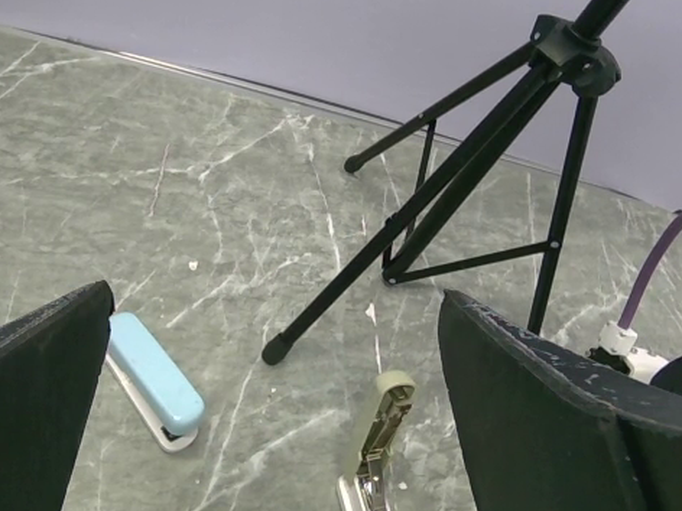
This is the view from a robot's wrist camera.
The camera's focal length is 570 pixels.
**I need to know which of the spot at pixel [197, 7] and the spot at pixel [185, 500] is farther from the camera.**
the spot at pixel [197, 7]

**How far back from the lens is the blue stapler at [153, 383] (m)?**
~0.385 m

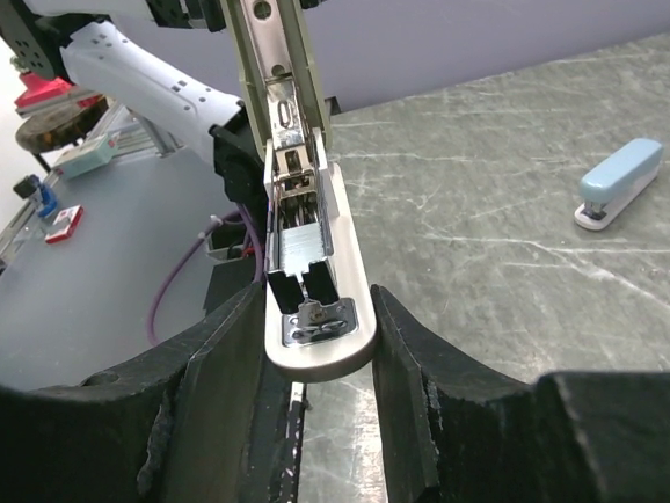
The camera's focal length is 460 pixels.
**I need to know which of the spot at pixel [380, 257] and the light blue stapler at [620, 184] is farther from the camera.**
the spot at pixel [380, 257]

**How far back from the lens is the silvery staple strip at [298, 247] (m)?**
~0.119 m

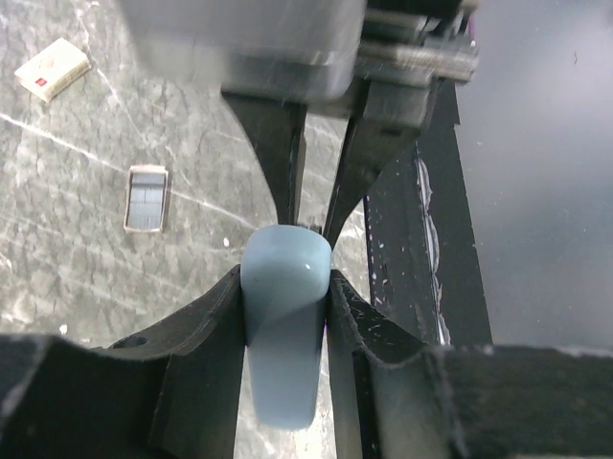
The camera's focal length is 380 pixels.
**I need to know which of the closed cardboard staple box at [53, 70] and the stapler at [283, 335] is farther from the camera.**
the closed cardboard staple box

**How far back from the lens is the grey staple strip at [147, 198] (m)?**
~0.326 m

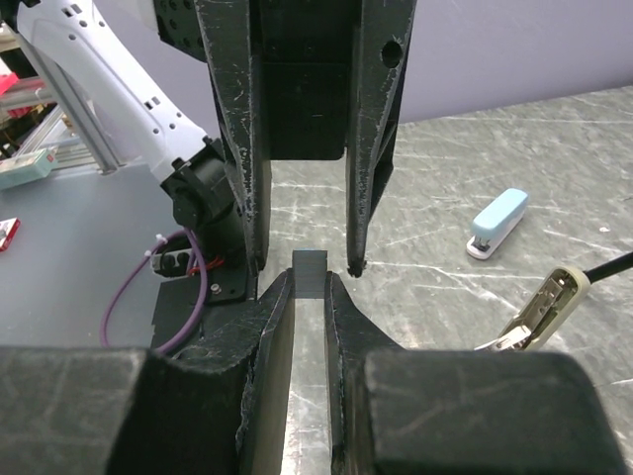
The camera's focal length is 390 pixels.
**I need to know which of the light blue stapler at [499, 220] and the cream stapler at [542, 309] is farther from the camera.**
the light blue stapler

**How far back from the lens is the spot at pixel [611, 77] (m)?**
~0.730 m

